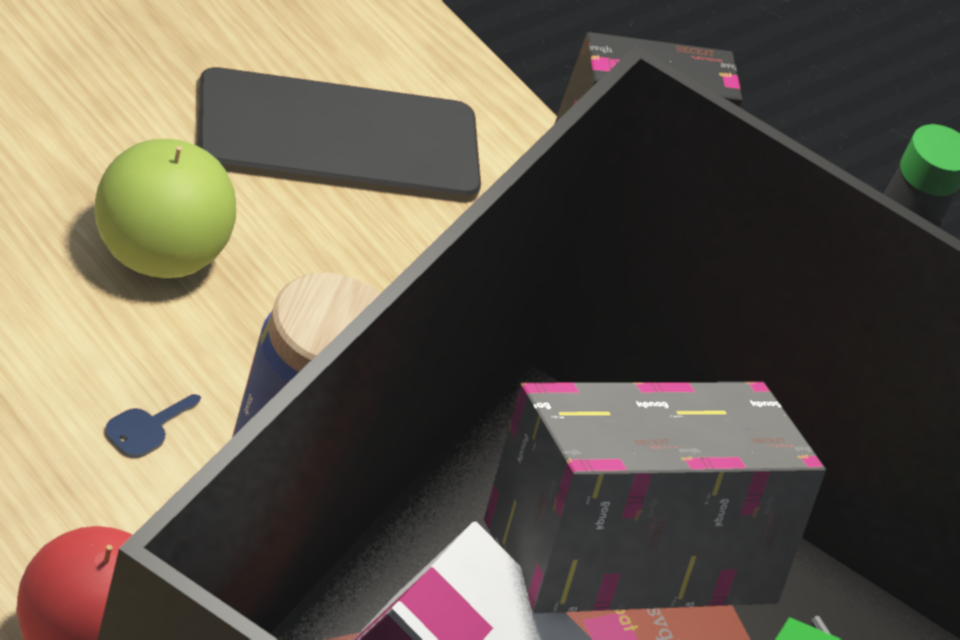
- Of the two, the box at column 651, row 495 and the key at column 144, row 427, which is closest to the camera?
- The box.
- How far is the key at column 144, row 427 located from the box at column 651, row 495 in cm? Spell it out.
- Thirty centimetres.
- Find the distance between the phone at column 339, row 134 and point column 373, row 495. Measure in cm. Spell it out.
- Twenty-eight centimetres.
